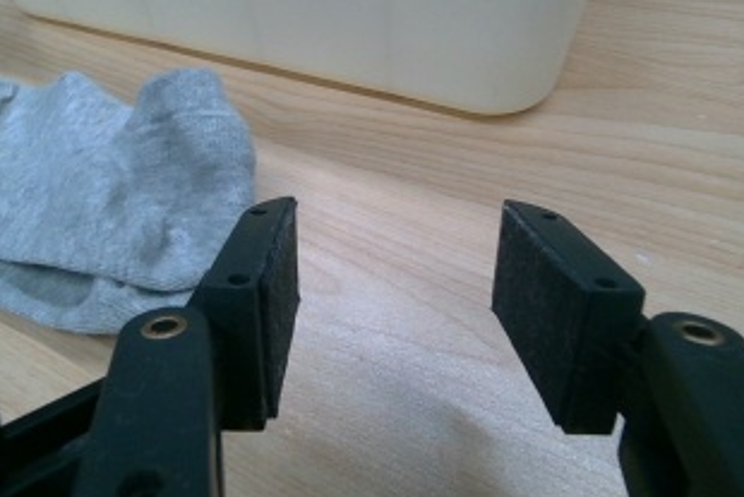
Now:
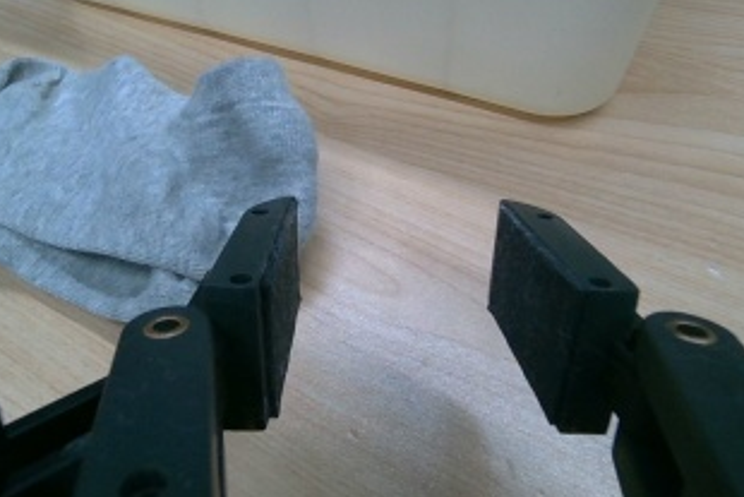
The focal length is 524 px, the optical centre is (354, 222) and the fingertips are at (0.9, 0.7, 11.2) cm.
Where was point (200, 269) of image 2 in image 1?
[140, 276]
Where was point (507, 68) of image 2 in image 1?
[444, 70]
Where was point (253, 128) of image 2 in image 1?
[190, 136]
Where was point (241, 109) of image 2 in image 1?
[178, 118]
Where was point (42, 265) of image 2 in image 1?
out of view
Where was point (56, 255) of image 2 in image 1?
[3, 269]
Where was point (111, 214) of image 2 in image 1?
[54, 226]
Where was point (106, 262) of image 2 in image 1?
[54, 274]
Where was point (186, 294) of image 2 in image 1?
[127, 300]
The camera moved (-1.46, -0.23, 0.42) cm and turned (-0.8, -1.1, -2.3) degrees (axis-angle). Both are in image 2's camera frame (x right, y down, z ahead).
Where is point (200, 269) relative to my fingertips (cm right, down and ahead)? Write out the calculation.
Same point in image 1: (140, 276)
Lens distortion: small
Corrected for the turn = (140, 276) rotated by (0.8, 1.1, 2.3) degrees = (150, 260)
Disparity in x = 150 − 200 = -50 px
Pixels from centre = 150 − 354 = -204 px
Depth = (focal length × move right − pixels from centre × move ahead) / disparity = (524 × (-1.46) − (-204) × 0.42) / (-50) = (-765.04 − (-85.68)) / (-50) = -679.36 / (-50) = 13.6 cm
Right of the camera = (x − centre x) × depth / focal length = (200 − 354) × 13.6 / 524 = -4.0 cm
Down from the camera = (y − centre y) × depth / focal length = (269 − 222) × 13.6 / 524 = 1.2 cm
Offset = (right, down, depth) − fingertips = (-4.0, 1.2, 13.6) − (0.9, 0.7, 11.2) = (-4.9, 0.5, 2.4) cm
Between the fingers? no
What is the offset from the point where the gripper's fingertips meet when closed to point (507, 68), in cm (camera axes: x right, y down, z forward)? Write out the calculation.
Same point in image 1: (444, 70)
Lens distortion: small
Corrected for the turn = (444, 70) rotated by (0.8, 1.1, 2.3) degrees = (461, 65)
Disparity in x = 461 − 507 = -46 px
Pixels from centre = 461 − 354 = 107 px
Depth = (focal length × move right − pixels from centre × move ahead) / disparity = (524 × (-1.46) − 107 × 0.42) / (-46) = (-765.04 − 44.94) / (-46) = -809.98 / (-46) = 17.6 cm
Right of the camera = (x − centre x) × depth / focal length = (507 − 354) × 17.6 / 524 = 5.1 cm
Down from the camera = (y − centre y) × depth / focal length = (68 − 222) × 17.6 / 524 = -5.2 cm
Offset = (right, down, depth) − fingertips = (5.1, -5.2, 17.6) − (0.9, 0.7, 11.2) = (4.2, -5.9, 6.4) cm
Between the fingers? no
